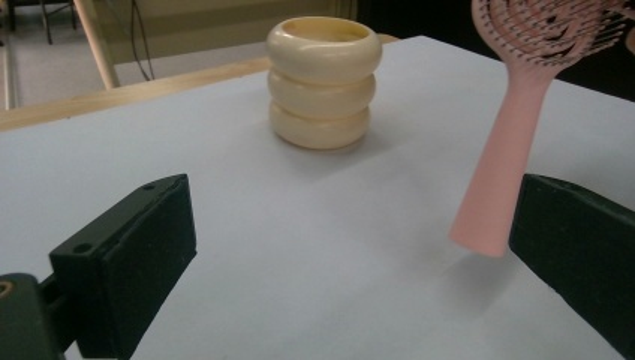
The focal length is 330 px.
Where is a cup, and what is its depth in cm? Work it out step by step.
Pixel: (322, 83)
Edges: (268, 83), (375, 83)
Size in the image = 375 - 268 = 107 px
True size ≈ 9.6 cm
Depth = focal length · true size / size in the image = 330 · 9.6 / 107 = 29.6 cm
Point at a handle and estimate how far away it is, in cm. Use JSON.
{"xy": [500, 164], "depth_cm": 18.3}
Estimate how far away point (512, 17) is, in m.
0.175
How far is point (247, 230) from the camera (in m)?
0.236
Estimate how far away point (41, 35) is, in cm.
254.0
